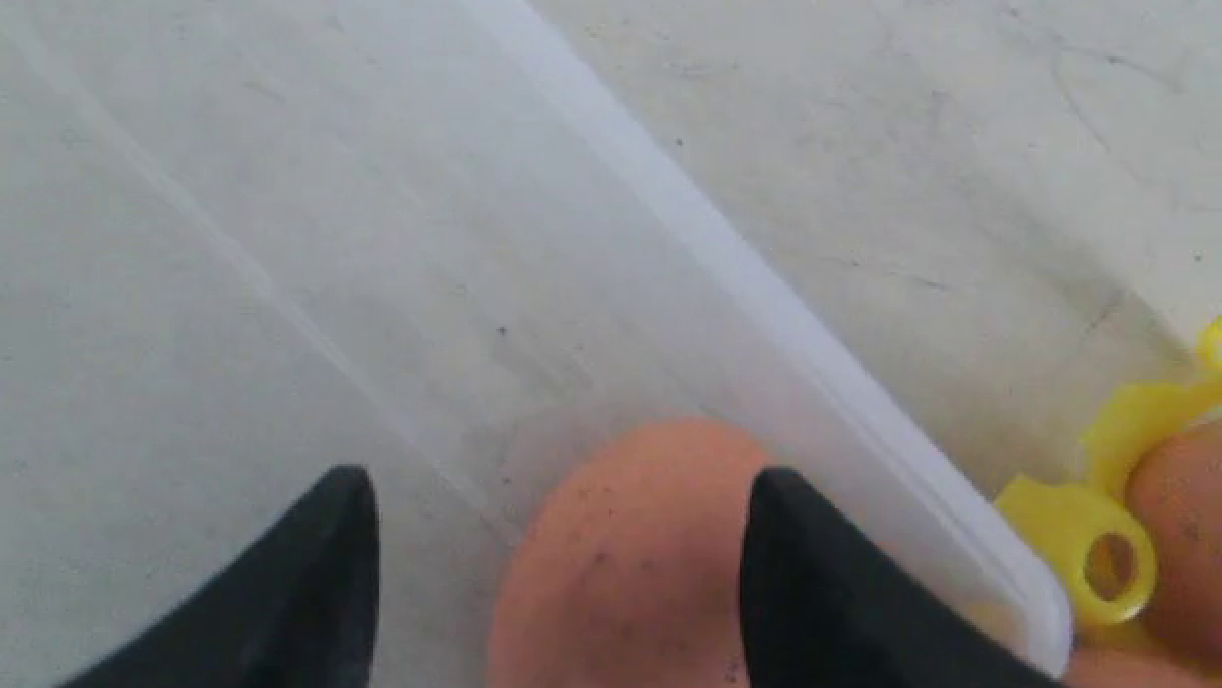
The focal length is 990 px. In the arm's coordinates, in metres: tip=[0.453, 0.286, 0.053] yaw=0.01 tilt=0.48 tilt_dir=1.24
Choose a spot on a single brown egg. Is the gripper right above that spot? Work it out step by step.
Single brown egg: pixel (618, 640)
Going straight down, the gripper lands at: (547, 517)
Error right in the picture ≈ 0.008 m
Error up in the picture ≈ -0.014 m
Picture right, in the arm's axes = (cos(yaw), sin(yaw)) = (cos(0.01), sin(0.01)) = (1.000, 0.010)
Picture up, in the arm's axes = (-sin(yaw), cos(yaw)) = (-0.010, 1.000)
Move = error right × picture right + error up × picture up = 0.008 × (1.000, 0.010) + (-0.014) × (-0.010, 1.000) = (0.008, -0.014) m
Goal = tip + move = (0.453, 0.286) + (0.008, -0.014) = (0.461, 0.272) m
Length of the move = √(0.008² + (-0.014)²) = 0.016 m
Lined up (within 0.02 m)? 0.016 < 0.02, so yes
